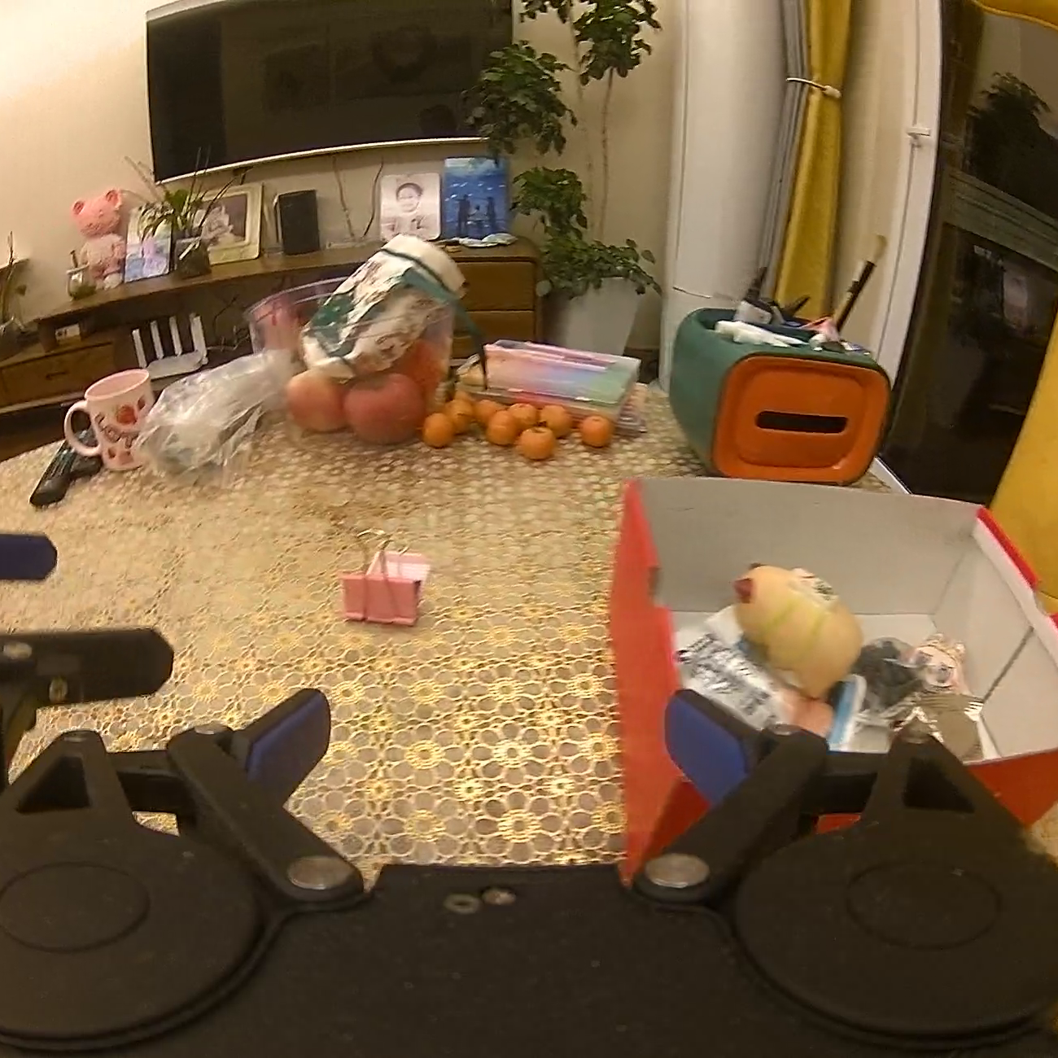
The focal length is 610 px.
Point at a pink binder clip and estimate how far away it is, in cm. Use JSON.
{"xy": [384, 592], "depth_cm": 39.4}
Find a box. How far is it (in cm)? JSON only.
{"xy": [918, 567], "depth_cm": 36.9}
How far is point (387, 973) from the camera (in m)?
0.041
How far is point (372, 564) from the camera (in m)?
0.451
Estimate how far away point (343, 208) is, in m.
1.705
